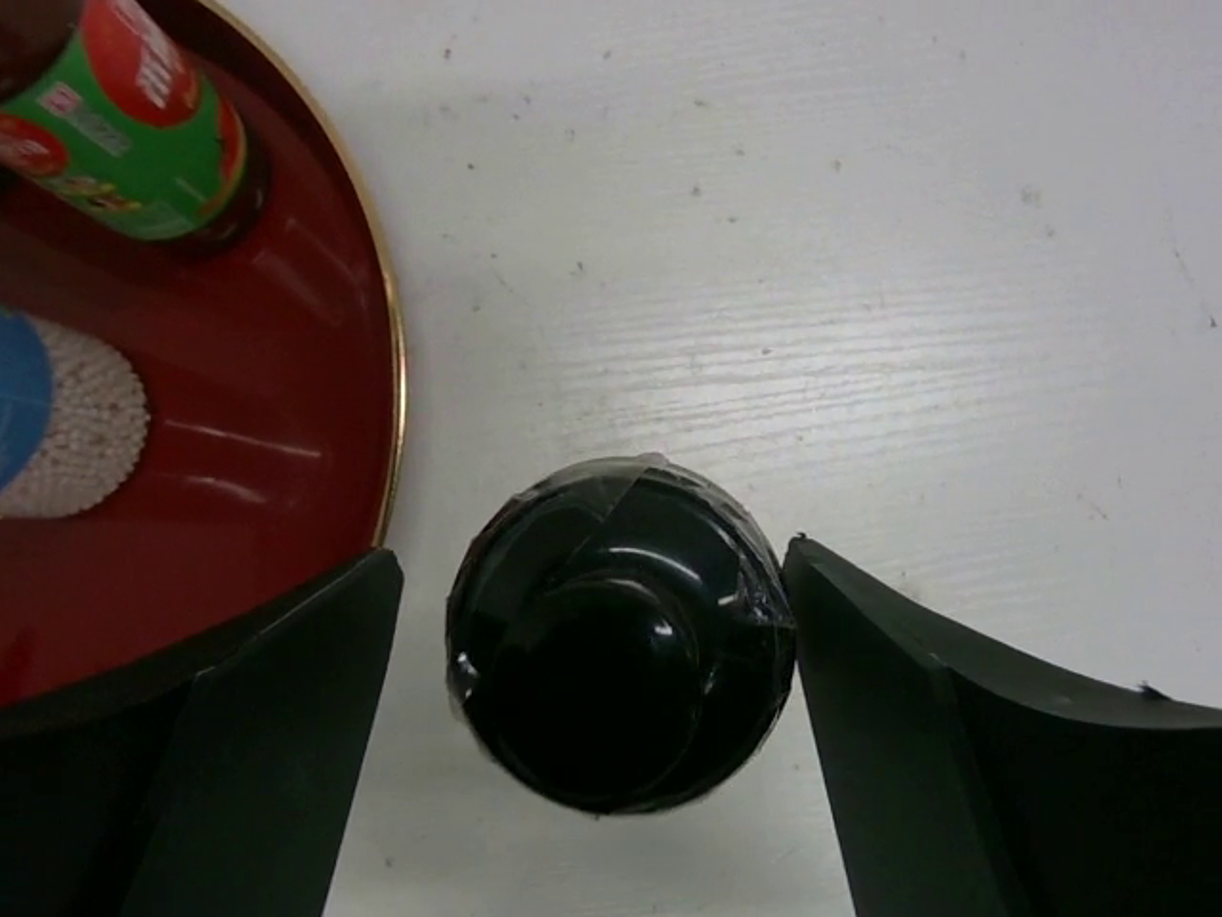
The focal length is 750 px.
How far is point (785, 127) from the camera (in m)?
0.240
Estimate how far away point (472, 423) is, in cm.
23.3
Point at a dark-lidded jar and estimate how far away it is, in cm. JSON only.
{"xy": [621, 631], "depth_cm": 10.4}
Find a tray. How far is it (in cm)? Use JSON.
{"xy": [287, 440], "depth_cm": 23.1}
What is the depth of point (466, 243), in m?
0.239
